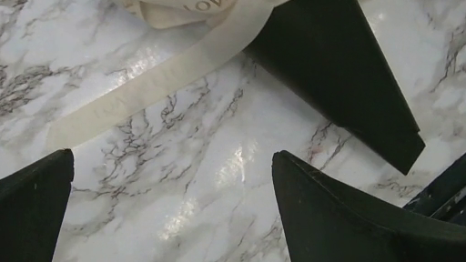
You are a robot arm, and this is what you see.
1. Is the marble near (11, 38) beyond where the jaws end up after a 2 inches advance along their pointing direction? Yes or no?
yes
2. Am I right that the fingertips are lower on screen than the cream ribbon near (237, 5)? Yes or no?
yes
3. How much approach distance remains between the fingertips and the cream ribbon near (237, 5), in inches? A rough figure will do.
4
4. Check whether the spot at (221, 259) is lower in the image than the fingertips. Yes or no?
yes
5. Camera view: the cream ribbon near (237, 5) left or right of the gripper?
right
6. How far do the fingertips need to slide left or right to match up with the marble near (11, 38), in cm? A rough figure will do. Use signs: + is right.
-13
